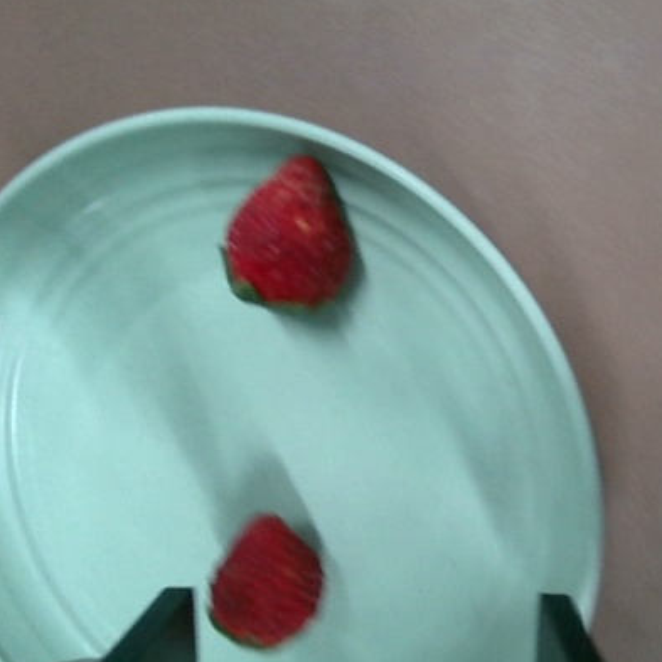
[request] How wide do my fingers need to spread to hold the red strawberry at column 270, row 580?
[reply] approx. 2.8 cm
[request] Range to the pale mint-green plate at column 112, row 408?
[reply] approx. 20.0 cm
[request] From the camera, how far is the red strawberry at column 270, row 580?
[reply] approx. 17.6 cm
